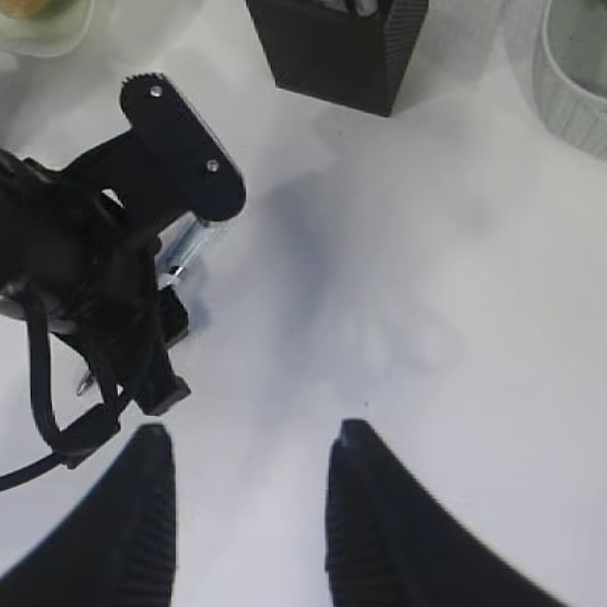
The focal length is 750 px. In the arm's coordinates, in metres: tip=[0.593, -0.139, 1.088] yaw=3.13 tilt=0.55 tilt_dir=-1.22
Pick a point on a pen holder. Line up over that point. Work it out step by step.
Pen holder: pixel (334, 55)
Where the gripper would land: (350, 373)
Error right in the picture ≈ -0.003 m
Error up in the picture ≈ 0.163 m
Picture right, in the arm's axes = (cos(yaw), sin(yaw)) = (cos(3.13), sin(3.13)) = (-1.000, 0.012)
Picture up, in the arm's axes = (-sin(yaw), cos(yaw)) = (-0.012, -1.000)
Move = error right × picture right + error up × picture up = -0.003 × (-1.000, 0.012) + 0.163 × (-0.012, -1.000) = (0.001, -0.163) m
Target = tip + move = (0.593, -0.139) + (0.001, -0.163) = (0.594, -0.302) m
Length of the move = √(0.001² + (-0.163)²) = 0.163 m
Lined up to begin with (within 0.02 m)? 0.163 ≥ 0.02, so no
